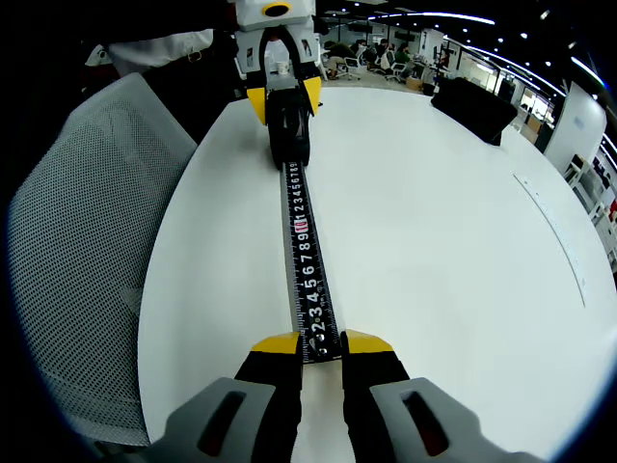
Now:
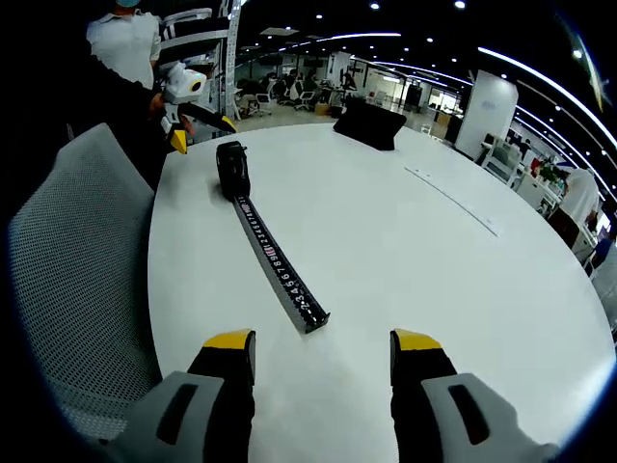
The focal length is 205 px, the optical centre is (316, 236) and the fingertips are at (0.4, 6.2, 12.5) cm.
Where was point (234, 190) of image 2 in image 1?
[286, 155]
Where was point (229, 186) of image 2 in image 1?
[280, 149]
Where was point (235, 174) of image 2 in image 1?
[287, 130]
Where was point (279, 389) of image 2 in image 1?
out of view
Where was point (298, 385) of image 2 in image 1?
out of view
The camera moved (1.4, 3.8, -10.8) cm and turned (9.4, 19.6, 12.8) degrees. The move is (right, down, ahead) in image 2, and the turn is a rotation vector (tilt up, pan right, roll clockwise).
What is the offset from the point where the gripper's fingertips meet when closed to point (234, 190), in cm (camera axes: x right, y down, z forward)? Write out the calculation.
In image 1: (286, 155)
Lens distortion: too large to triangulate
Estimated depth ≈ 30.1 cm
Right of the camera ≈ -12.9 cm
Down from the camera ≈ -7.3 cm
From the fingertips = (right, down, depth) − fingertips = (-12.9, -7.3, 30.1) − (0.4, 6.2, 12.5) = (-13.3, -13.5, 17.6) cm
Between the fingers? no
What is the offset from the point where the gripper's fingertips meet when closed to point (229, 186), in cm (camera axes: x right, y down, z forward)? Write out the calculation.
In image 1: (280, 149)
Lens distortion: too large to triangulate
Estimated depth ≈ 29.8 cm
Right of the camera ≈ -13.7 cm
Down from the camera ≈ -7.9 cm
From the fingertips = (right, down, depth) − fingertips = (-13.7, -7.9, 29.8) − (0.4, 6.2, 12.5) = (-14.1, -14.1, 17.3) cm
Between the fingers? no
